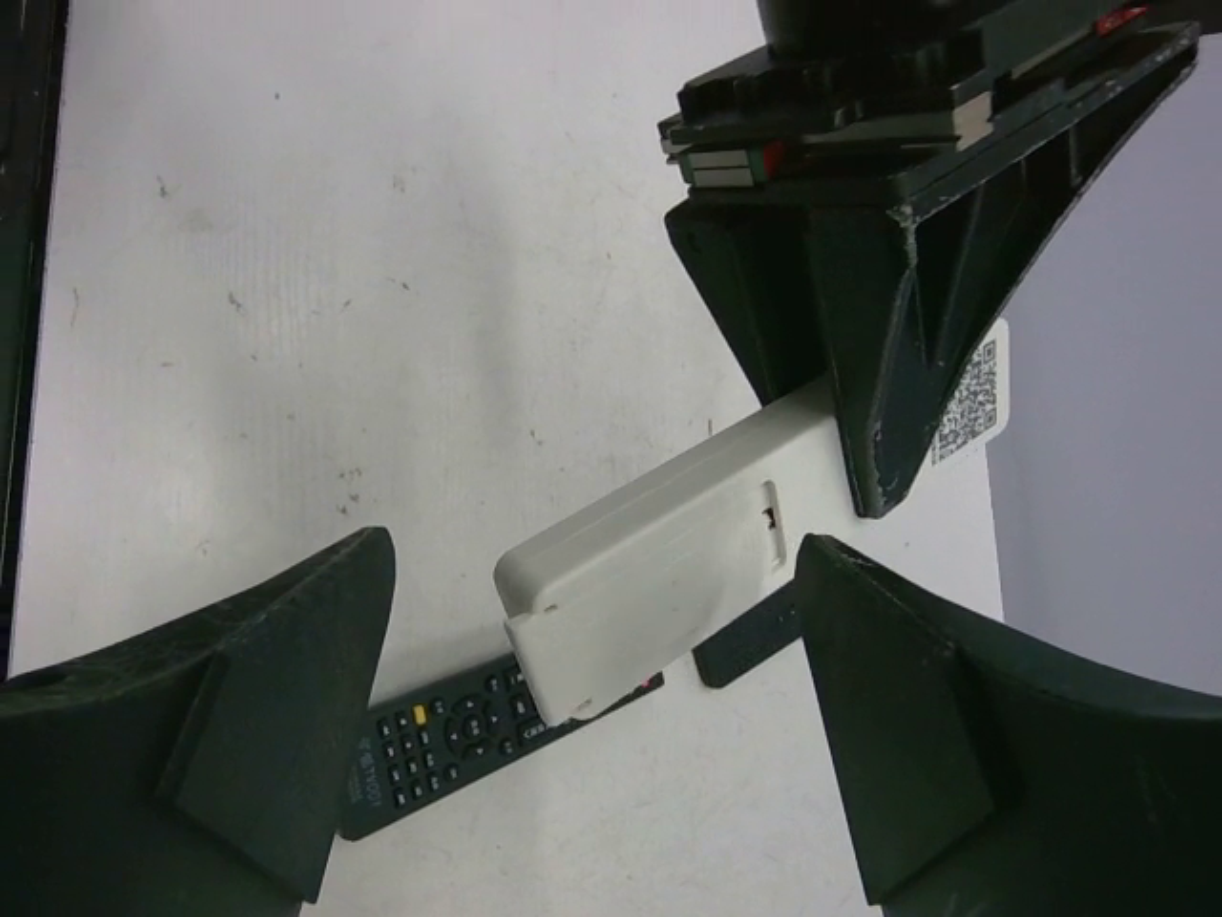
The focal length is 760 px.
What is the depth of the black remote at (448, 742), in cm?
34.1
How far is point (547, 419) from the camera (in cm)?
40.6
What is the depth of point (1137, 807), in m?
0.056
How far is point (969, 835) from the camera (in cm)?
8.0
